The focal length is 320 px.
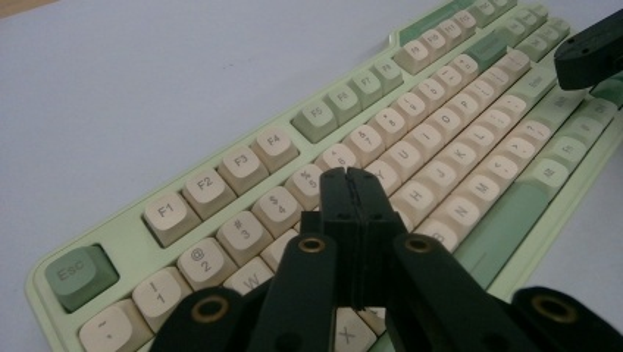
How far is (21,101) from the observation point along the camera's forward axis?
21.6 cm

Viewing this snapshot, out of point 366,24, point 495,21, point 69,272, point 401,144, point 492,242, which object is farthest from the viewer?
point 366,24

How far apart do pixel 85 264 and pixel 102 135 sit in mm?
114

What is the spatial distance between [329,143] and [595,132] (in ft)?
0.503

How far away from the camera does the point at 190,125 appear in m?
0.209

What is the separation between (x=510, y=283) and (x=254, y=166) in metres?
0.123

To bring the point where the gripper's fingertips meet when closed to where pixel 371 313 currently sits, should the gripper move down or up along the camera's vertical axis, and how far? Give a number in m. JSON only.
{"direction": "down", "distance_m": 0.042}

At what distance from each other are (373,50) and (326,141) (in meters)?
0.133

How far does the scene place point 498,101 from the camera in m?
0.190

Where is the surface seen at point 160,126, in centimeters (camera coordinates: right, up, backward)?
(-9.8, 3.2, -20.7)

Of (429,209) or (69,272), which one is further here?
(429,209)

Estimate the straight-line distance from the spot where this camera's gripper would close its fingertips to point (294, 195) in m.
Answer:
0.036

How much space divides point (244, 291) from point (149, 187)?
9.8 cm

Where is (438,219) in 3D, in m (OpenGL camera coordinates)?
(0.058, -0.019, -0.145)

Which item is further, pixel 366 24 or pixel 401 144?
pixel 366 24

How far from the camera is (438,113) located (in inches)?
7.03

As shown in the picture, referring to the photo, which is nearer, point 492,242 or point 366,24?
point 492,242

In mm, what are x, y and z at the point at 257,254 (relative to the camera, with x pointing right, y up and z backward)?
(-23, -33, -133)

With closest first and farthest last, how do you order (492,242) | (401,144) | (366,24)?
(492,242), (401,144), (366,24)

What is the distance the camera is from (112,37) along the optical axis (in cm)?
25.9

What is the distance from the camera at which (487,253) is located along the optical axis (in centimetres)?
13.6

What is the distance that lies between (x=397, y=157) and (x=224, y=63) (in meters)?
0.160

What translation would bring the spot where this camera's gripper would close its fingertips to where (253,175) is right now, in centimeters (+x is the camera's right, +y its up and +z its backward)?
(-3.6, 0.8, -3.3)

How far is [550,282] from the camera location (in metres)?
0.159

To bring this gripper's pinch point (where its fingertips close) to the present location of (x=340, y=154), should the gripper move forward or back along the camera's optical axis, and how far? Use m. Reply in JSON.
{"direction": "forward", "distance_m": 0.042}

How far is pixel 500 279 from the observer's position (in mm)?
135

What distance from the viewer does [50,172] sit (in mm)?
185
